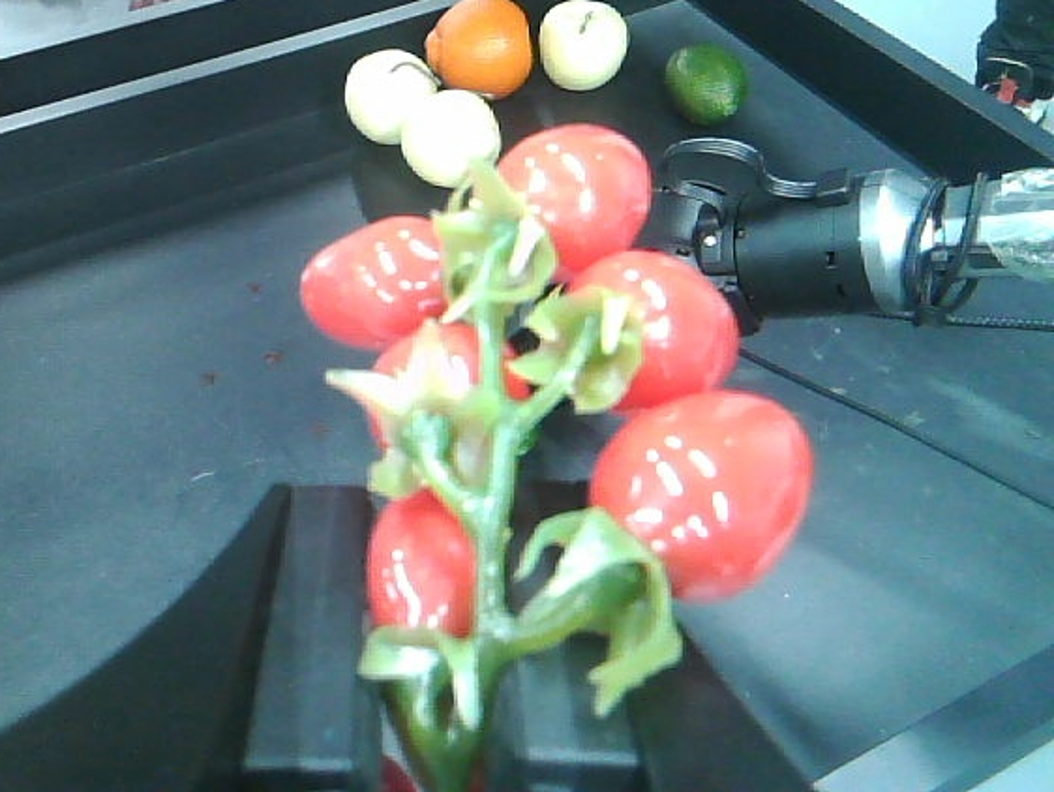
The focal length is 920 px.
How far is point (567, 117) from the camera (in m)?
0.86
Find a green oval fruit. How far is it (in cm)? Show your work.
Pixel: (706, 74)
Endpoints: (688, 45), (725, 119)
Apparent size = √((725 − 688)² + (119 − 45)²) = 83 px
Actual size ≈ 7.6 cm
Distance from the camera = focal length × actual size / apparent size = 920 × 7.6 / 83 = 84.2 cm
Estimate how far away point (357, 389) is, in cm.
10.8
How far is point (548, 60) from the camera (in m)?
0.86
